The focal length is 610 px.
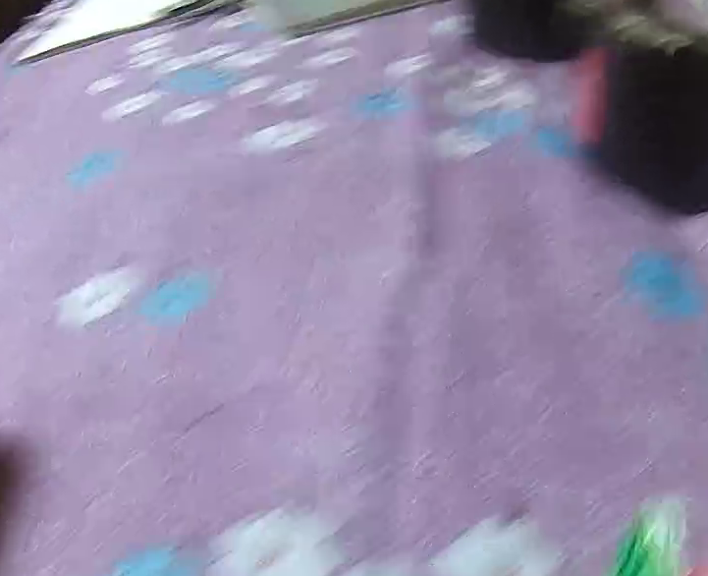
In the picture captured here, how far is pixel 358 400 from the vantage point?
0.150 m

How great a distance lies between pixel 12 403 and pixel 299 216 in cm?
11.1

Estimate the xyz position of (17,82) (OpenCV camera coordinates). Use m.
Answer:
(-0.229, -0.164, 0.372)

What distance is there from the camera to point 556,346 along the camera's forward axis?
15.3 centimetres

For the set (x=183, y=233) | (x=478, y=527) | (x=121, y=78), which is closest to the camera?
(x=478, y=527)

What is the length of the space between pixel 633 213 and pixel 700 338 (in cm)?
4.9

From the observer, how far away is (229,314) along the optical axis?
0.176 meters

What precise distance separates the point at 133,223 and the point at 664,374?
184 millimetres

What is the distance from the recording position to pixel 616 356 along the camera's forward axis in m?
0.149

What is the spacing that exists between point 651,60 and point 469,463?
0.427ft

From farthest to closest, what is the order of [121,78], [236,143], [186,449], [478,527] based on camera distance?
[121,78]
[236,143]
[186,449]
[478,527]

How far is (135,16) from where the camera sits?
0.397 m

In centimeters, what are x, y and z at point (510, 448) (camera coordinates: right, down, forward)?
(3.7, 3.6, 13.6)

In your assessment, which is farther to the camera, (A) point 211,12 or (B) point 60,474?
(A) point 211,12

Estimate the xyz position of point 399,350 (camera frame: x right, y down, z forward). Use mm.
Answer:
(12, 16, 159)

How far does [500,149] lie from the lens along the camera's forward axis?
210 millimetres

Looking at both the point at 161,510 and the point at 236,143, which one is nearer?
the point at 161,510

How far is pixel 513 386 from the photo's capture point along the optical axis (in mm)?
147

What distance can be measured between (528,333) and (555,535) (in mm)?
55

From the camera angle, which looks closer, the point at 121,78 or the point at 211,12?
the point at 121,78

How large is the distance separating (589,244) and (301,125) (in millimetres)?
123

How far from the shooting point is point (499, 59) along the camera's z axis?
10.37 inches

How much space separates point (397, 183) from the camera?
0.205m
